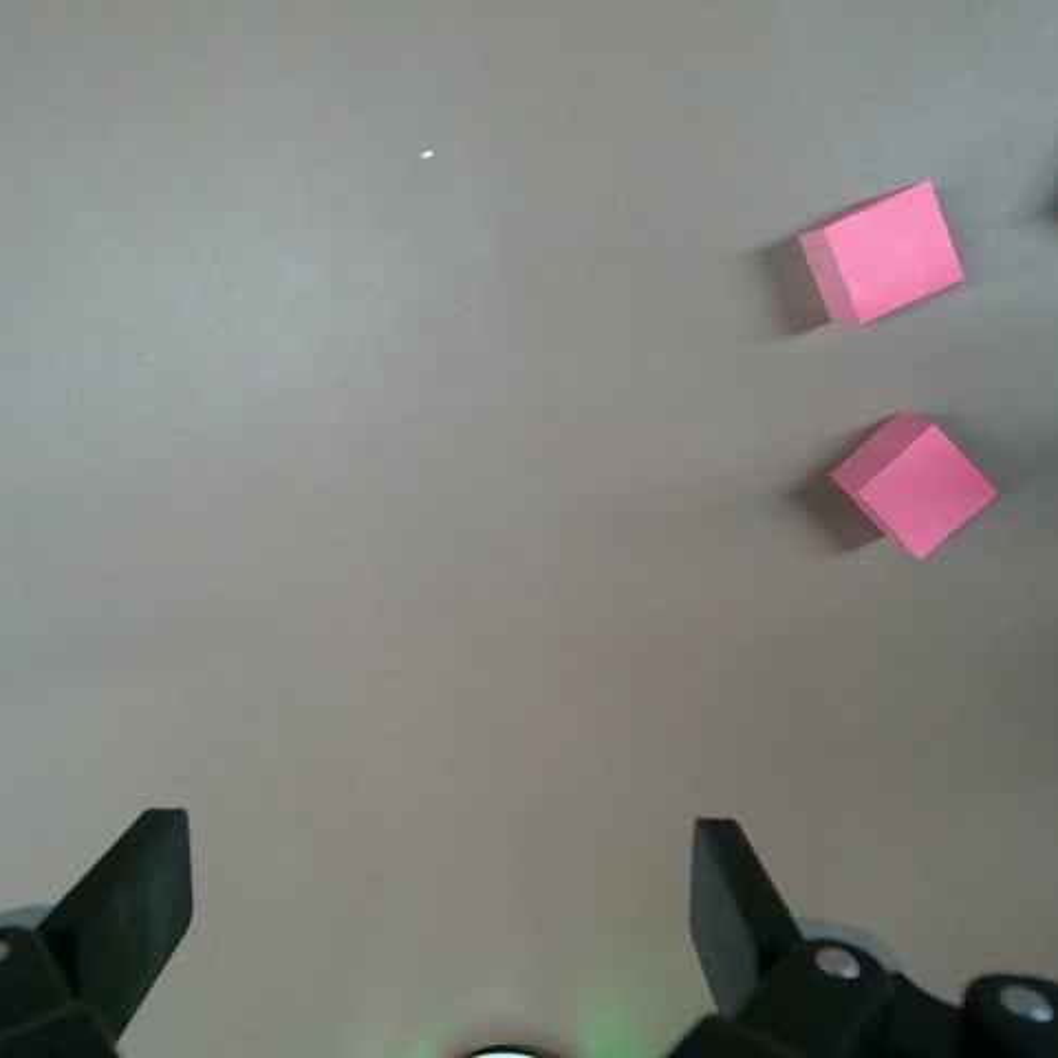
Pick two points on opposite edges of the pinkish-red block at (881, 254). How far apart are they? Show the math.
Actual size ≈ 6.1 cm
Edge pixels: (862, 205), (902, 305)
Size in the image = sqrt((902 - 862)^2 + (305 - 205)^2) = 108 px
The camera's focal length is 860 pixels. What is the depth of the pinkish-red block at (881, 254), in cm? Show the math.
Distance from the camera = focal length * actual size / size in the image = 860 * 6.1 / 108 = 48.6 cm
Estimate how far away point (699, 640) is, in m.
0.608
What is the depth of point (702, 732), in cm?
62.5
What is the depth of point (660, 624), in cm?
60.8
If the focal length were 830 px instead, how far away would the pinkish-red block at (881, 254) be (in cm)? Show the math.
Distance from the camera = focal length * actual size / size in the image = 830 * 6.1 / 108 = 46.9 cm
